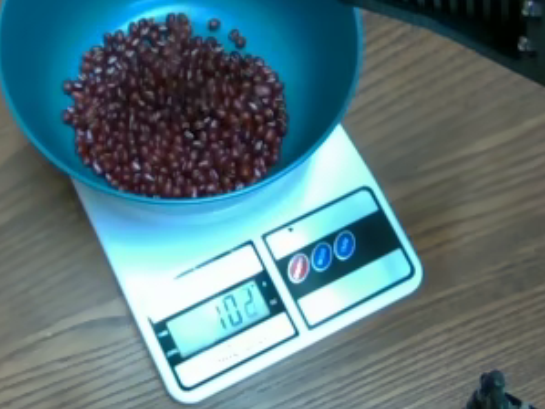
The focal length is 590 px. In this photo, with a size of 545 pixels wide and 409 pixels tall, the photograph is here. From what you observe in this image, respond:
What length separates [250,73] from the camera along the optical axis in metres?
0.328

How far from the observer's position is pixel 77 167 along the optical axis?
0.946 feet

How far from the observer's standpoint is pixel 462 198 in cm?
37.2

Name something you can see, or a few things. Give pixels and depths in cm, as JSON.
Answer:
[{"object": "display", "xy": [234, 311], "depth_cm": 31.4}, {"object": "scale", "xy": [276, 287], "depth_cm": 32.1}, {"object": "blue-marked buttons", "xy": [343, 245], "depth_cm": 33.3}, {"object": "blue bowl", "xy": [321, 59], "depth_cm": 31.2}]

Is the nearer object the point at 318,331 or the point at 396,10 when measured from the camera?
the point at 396,10

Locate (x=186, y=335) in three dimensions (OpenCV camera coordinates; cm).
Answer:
(-4.5, 6.8, 30.7)

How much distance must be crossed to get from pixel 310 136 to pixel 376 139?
0.091m

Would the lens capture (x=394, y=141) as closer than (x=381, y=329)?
No

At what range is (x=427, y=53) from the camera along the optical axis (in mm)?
403

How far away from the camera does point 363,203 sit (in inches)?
13.39

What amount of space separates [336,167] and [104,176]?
130 millimetres

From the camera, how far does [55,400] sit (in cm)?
30.3

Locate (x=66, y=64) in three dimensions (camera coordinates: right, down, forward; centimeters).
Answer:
(-11.3, -7.7, 31.2)

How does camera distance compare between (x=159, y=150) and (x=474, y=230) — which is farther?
(x=474, y=230)

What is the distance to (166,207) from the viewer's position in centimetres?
26.5

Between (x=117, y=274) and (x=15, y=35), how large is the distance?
131 mm

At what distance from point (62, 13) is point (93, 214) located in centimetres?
10.8

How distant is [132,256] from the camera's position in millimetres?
312
